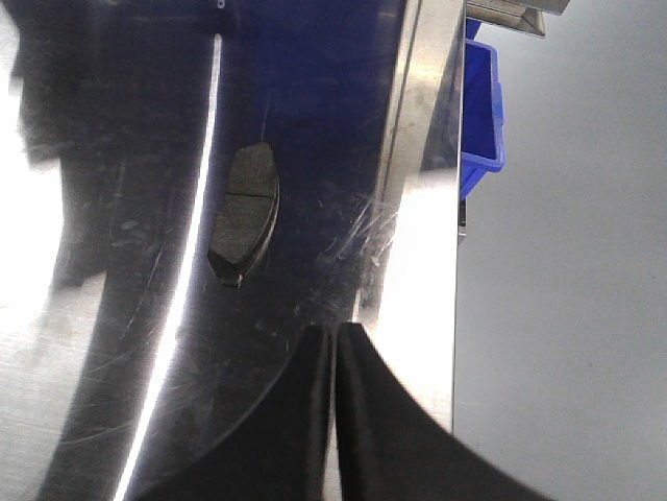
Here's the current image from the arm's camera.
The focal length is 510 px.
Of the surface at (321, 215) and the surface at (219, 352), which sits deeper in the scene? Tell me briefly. the surface at (321, 215)
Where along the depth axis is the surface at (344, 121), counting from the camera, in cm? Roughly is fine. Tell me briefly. 40 cm, roughly.
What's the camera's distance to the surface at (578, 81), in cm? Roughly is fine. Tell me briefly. Around 170 cm.
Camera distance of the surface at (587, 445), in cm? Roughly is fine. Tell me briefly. About 106 cm.
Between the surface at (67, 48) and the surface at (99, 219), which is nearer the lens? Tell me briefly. The surface at (99, 219), it seems.
